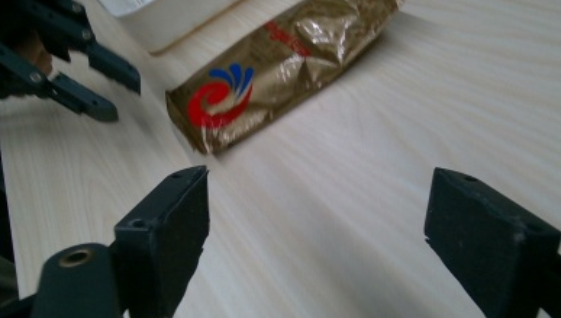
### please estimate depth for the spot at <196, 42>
about 0.326 metres

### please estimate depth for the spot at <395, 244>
about 0.162 metres

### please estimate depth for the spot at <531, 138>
about 0.172 metres

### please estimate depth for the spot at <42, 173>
about 0.277 metres

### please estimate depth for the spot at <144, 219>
about 0.067 metres

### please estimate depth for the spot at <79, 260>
about 0.062 metres

